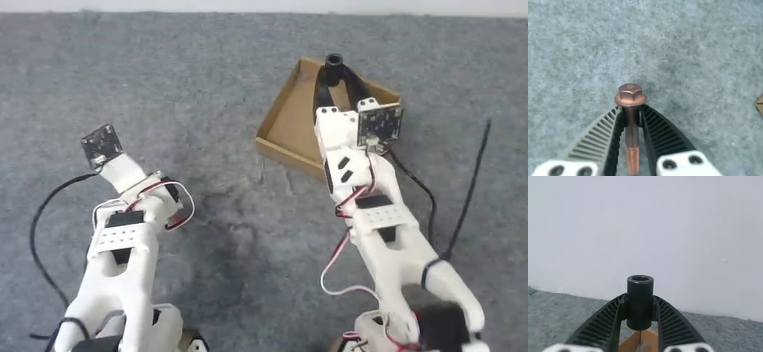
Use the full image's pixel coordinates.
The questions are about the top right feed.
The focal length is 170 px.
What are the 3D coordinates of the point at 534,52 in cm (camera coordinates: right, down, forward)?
(-9.7, -3.2, 14.6)

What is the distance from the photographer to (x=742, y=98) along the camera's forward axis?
0.181m

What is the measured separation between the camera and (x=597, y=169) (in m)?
0.072

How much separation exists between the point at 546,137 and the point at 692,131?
13.1 cm

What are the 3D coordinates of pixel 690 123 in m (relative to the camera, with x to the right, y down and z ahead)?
(0.046, 0.035, 0.165)

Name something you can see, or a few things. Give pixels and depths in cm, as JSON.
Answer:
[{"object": "copper bolt", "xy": [630, 121], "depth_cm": 11.9}]

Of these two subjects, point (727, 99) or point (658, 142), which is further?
point (727, 99)

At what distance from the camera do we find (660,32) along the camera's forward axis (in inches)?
6.77

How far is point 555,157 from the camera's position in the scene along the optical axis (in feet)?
0.450

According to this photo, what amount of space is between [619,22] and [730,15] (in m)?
0.129

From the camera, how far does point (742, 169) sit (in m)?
0.171

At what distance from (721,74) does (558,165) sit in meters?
0.169

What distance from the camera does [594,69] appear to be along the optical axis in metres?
0.153

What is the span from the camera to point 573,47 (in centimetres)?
15.3

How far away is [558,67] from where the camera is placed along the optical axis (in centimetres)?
14.7

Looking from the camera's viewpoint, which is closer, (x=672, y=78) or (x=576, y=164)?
(x=576, y=164)

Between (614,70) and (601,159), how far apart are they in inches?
3.66
